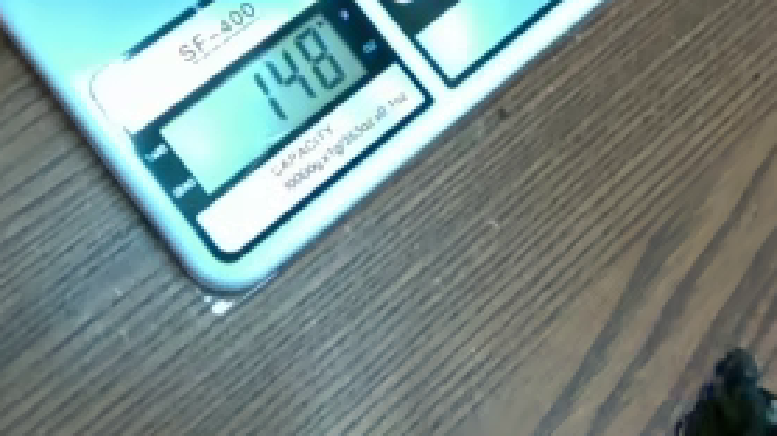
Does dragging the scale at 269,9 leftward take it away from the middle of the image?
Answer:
yes
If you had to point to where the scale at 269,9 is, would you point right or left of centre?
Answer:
left
